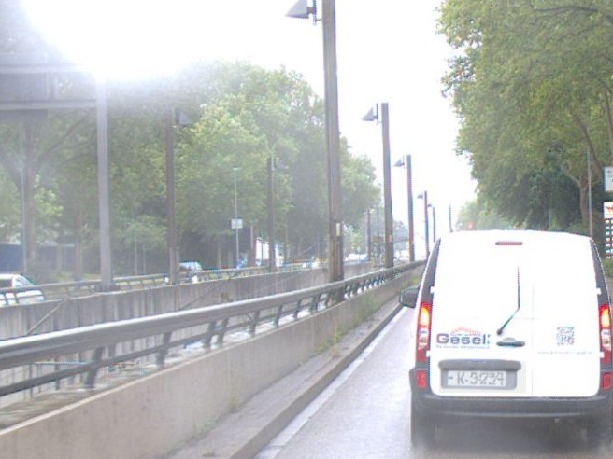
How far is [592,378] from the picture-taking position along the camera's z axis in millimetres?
11781

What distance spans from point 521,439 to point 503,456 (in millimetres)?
266

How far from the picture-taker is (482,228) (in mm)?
11967

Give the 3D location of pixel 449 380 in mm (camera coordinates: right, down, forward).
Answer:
(1128, 1137, 11888)

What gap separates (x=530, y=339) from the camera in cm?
1181

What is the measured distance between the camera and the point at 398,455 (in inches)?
469

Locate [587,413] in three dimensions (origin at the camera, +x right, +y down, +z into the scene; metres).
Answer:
(2.21, 1.39, 11.77)

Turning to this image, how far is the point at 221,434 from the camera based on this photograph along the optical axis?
12.8m

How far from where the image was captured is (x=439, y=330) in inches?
470

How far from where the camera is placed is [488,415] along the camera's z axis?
1180 cm

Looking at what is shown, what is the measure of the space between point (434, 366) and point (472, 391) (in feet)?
1.17

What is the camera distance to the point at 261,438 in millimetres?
12610

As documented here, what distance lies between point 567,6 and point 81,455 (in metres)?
49.9

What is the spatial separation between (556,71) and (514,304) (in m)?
59.8

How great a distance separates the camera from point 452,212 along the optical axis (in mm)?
11972

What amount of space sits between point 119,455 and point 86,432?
76 centimetres

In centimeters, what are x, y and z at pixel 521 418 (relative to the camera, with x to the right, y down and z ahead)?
(168, 142, 1175)
